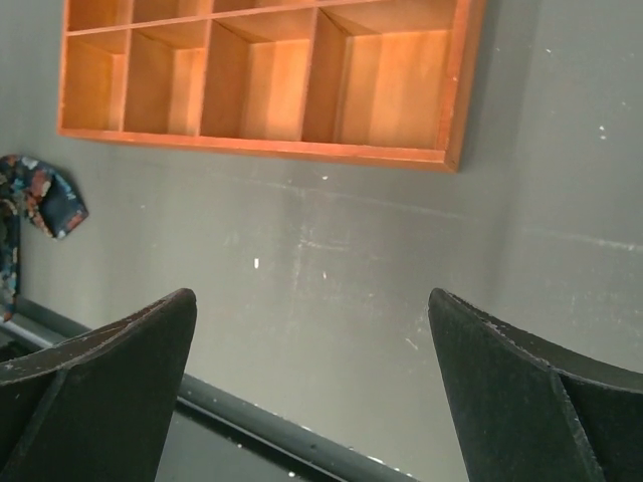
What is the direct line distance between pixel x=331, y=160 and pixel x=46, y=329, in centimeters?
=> 42.2 centimeters.
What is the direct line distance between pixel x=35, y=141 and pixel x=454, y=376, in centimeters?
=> 52.9 centimeters.
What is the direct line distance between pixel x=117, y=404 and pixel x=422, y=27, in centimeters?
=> 25.8 centimeters.
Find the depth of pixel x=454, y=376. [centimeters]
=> 12.2 centimeters.
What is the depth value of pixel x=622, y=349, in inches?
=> 8.4 inches.
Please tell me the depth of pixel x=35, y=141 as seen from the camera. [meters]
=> 0.456 meters.
